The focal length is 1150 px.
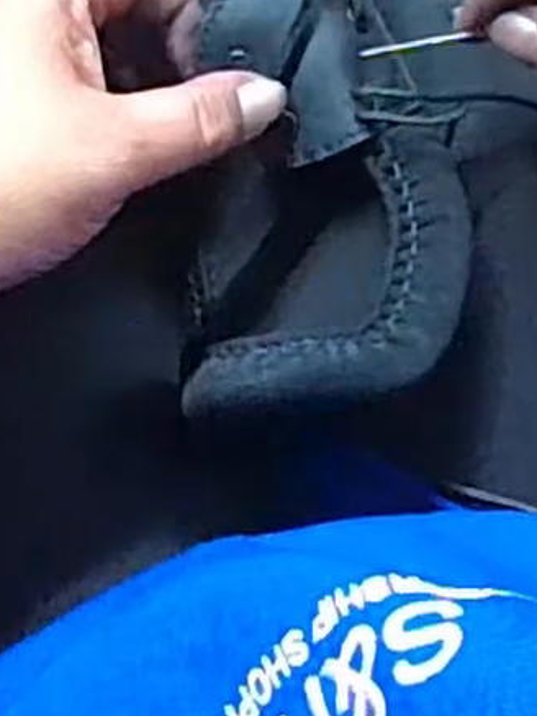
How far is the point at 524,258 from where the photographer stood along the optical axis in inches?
13.10

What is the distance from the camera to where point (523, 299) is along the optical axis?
0.333 m

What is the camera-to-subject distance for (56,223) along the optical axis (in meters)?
0.267

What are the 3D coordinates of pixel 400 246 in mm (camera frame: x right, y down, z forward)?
(36, -31, 315)

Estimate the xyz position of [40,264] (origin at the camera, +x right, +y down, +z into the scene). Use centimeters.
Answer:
(-5.5, -2.3, 27.5)

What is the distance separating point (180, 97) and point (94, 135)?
31mm

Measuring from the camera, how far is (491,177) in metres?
0.331

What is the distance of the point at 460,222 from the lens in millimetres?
316

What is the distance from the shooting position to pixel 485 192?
331 millimetres

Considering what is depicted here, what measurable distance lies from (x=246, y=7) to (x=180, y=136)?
52 millimetres

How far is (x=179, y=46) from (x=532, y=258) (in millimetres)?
118

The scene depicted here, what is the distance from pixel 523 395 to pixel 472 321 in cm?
2.5

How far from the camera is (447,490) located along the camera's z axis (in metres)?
0.337

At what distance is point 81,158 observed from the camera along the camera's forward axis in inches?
10.38

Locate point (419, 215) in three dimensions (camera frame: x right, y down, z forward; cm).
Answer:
(4.1, -3.9, 31.5)

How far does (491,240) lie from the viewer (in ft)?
1.092
